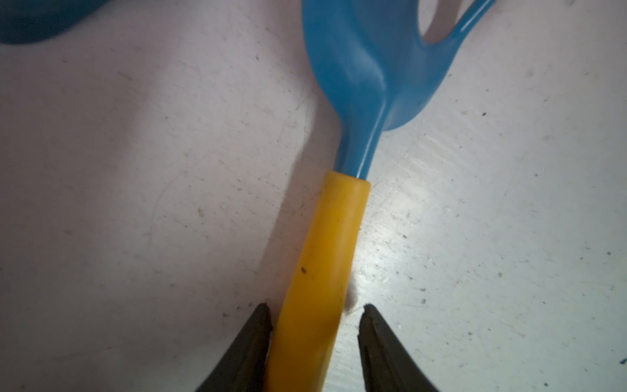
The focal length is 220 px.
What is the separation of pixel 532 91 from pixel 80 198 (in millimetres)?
189

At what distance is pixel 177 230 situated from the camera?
0.085 metres

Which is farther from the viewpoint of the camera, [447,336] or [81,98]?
[447,336]

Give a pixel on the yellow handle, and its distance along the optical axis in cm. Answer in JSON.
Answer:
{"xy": [322, 258], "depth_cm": 7.8}

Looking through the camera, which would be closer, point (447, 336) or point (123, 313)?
point (123, 313)

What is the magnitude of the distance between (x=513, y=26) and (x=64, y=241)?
0.637 ft

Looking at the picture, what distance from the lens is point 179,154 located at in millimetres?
80

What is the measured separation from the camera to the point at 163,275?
8.7 centimetres

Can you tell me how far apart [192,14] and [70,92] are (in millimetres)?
47

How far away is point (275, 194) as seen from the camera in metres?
0.089

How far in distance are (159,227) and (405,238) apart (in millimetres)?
103

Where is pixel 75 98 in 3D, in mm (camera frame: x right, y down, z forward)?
(-80, -29, 73)

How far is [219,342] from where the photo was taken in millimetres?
95

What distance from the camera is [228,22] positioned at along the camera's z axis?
7.6 centimetres

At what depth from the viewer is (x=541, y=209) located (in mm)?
111

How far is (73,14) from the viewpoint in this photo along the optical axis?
69 mm

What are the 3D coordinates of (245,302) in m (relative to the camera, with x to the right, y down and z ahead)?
(-0.030, 0.045, 0.095)
